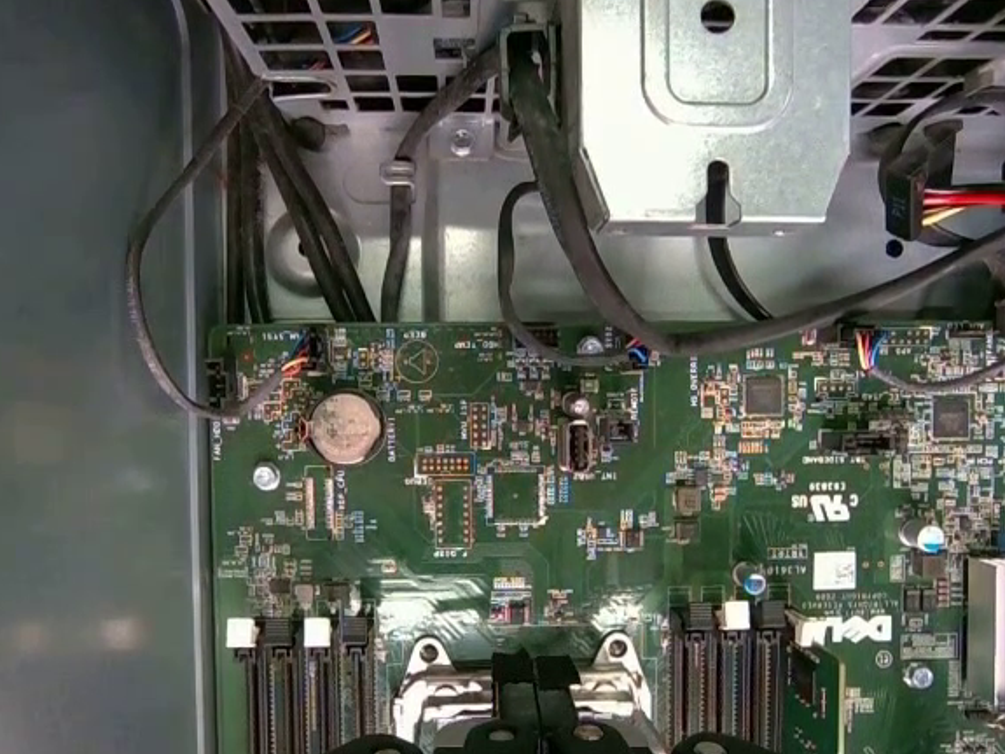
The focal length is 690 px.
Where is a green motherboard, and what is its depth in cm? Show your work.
Pixel: (465, 492)
Opposite edges: (213, 565), (968, 572)
Apparent size = √((968 − 213)² + (572 − 565)²) = 755 px
Real size ≈ 22.7 cm
Distance from the camera = focal length × real size / apparent size = 690 × 22.7 / 755 = 20.7 cm
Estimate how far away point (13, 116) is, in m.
0.115
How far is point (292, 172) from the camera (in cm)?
20.3
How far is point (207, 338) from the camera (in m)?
0.198
